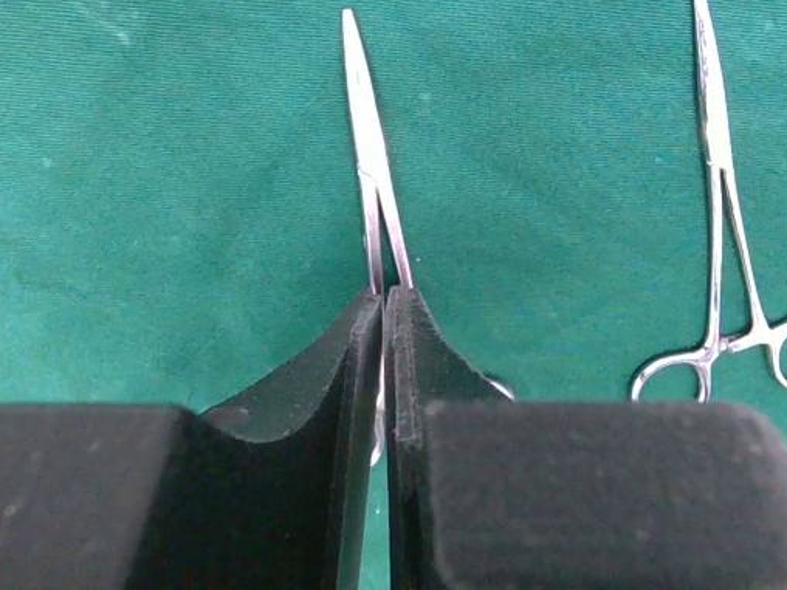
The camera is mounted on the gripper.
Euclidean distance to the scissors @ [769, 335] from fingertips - 4.4 inches
